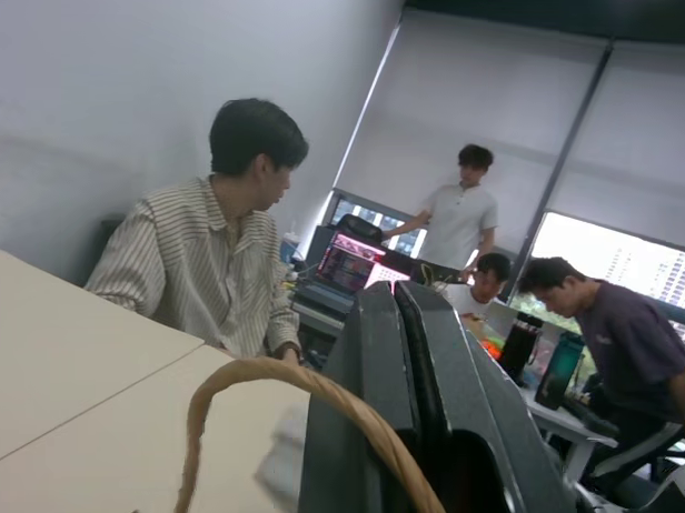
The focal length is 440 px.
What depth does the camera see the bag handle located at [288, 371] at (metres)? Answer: 0.07 metres
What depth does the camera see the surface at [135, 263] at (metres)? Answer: 0.84 metres
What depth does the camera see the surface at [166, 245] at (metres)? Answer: 0.89 metres
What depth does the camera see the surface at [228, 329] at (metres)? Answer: 1.03 metres
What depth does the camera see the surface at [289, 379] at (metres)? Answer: 0.07 metres
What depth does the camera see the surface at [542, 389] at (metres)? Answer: 1.09 metres
